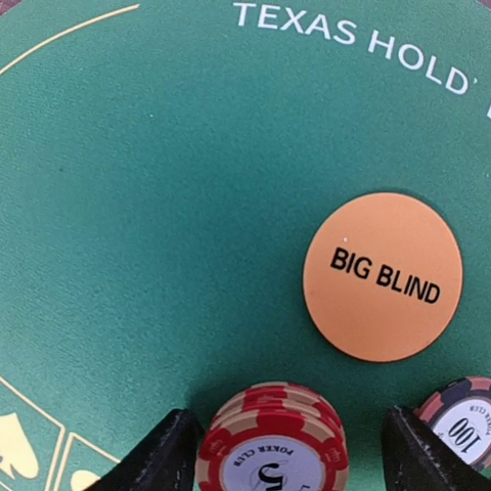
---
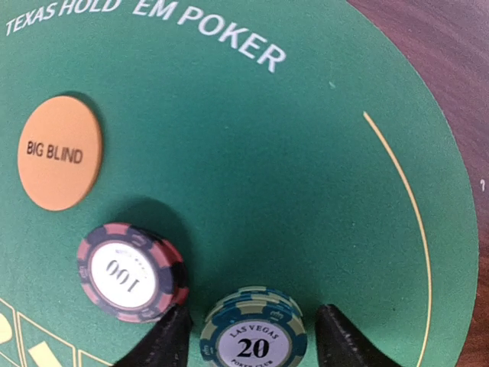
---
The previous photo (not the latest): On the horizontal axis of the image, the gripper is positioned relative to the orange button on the left.
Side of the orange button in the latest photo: left.
